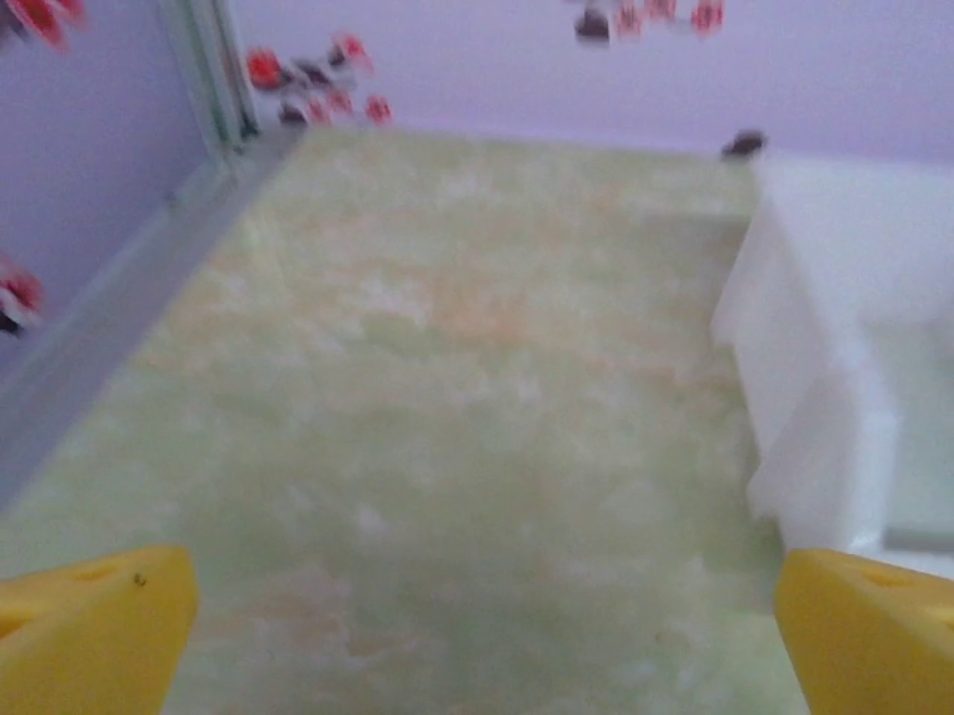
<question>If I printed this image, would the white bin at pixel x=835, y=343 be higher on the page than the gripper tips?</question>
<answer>Yes.</answer>
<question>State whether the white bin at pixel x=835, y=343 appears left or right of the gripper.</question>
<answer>Confirmed: right.</answer>
